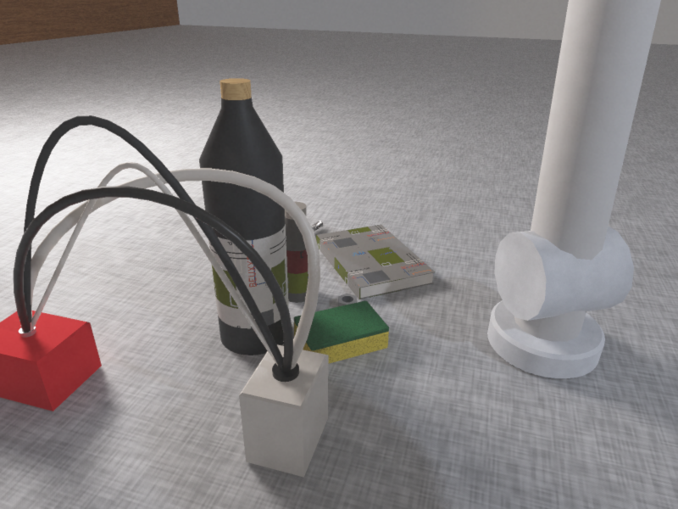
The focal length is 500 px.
What's the distance to the bottle near <246, 215> from the camera position (centimetres)? Number only. -> 52.3
Can you estimate how far the sponge near <346, 332> is from pixel <560, 165> (centimetres)? Number only. -> 29.7
Looking at this photo, is pixel <560, 165> farther from the camera than the book near <374, 261>? -> No.
